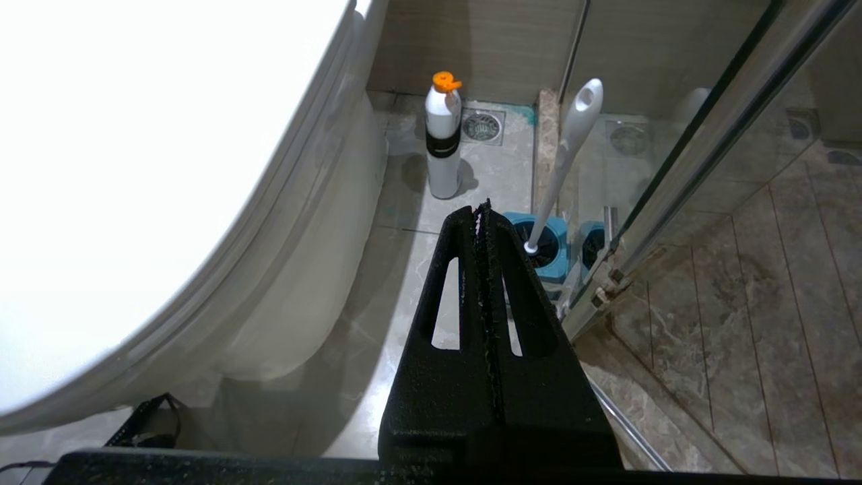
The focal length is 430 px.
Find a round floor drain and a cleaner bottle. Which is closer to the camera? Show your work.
Round floor drain: pixel (480, 125), depth ≈ 92.4 cm
Cleaner bottle: pixel (444, 100), depth ≈ 64.5 cm
Compare the depths: 64.5 < 92.4
Closer: cleaner bottle
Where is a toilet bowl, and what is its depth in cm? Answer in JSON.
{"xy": [192, 157], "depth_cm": 36.6}
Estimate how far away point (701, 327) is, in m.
0.687
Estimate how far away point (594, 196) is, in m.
0.488
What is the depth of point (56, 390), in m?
0.280
